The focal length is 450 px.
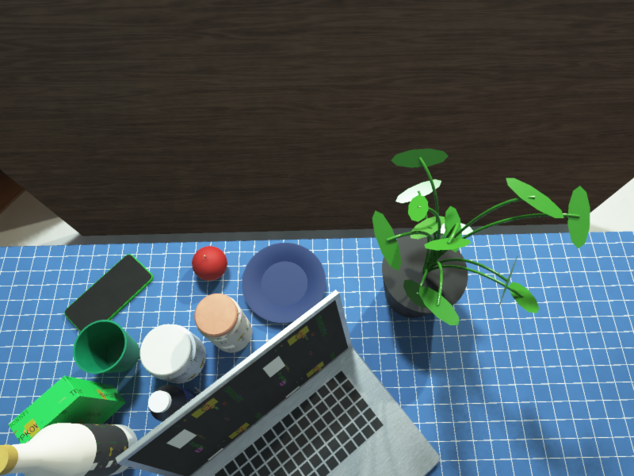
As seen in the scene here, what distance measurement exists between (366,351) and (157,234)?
1.08 metres

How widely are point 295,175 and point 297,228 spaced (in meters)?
0.36

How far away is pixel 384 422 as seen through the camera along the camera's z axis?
0.75m

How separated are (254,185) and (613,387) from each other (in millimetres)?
974

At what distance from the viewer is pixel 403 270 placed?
734mm

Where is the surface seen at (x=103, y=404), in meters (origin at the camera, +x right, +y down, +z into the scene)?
(-0.339, 0.265, 0.711)

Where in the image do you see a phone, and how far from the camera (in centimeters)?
(109, 293), 84.6 centimeters

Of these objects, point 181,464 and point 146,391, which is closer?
point 181,464

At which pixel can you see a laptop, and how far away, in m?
(291,414), 0.756 m

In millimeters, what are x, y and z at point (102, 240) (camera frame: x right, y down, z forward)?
(-773, 10, 1617)

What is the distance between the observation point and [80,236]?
1624 millimetres

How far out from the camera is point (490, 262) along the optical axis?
871mm

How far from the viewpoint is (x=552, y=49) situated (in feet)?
2.84

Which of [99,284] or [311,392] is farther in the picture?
[99,284]

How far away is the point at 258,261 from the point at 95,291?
312mm

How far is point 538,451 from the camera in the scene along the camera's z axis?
29.17 inches

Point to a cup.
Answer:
[105,348]

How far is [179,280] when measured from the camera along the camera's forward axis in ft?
2.83

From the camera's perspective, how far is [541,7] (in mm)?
777

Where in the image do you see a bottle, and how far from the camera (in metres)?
[69,451], 0.562 metres

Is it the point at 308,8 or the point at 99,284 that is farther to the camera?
the point at 99,284
